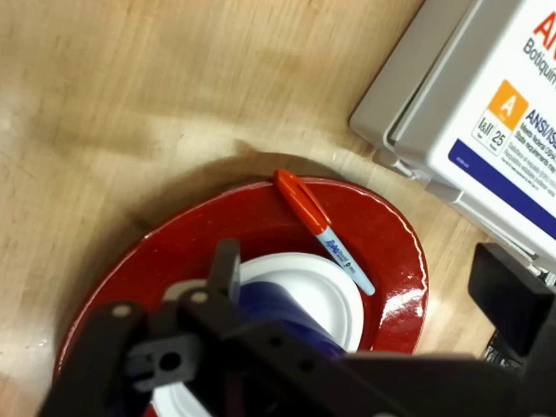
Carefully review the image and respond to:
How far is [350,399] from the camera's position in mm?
72

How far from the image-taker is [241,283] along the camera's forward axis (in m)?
0.255

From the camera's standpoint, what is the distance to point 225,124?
9.04 inches

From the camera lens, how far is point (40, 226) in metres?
0.209

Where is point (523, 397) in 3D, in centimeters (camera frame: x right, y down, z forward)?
(4.2, 3.3, 7.3)

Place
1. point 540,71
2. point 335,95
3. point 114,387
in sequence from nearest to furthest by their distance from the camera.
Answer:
point 114,387 → point 540,71 → point 335,95

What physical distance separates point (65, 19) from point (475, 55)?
0.188 metres

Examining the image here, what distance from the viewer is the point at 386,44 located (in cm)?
25.2

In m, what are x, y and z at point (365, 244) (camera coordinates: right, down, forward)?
(0.058, 0.024, 0.282)

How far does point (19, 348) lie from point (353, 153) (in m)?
0.221

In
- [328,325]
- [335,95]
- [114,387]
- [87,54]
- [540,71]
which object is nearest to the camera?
[114,387]

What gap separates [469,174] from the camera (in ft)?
0.731

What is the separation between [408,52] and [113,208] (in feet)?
0.601

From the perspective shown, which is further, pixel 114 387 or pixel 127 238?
pixel 127 238

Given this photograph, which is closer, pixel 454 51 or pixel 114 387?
pixel 114 387

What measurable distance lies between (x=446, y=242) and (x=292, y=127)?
177mm

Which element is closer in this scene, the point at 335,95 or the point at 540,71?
the point at 540,71

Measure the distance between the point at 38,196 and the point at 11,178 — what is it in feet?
0.045

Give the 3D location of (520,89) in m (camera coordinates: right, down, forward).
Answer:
(0.122, -0.060, 0.214)

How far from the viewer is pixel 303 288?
11.11 inches

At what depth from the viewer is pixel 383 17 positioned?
245mm

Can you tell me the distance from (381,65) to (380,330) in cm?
19.1

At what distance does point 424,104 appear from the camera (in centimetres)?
21.8
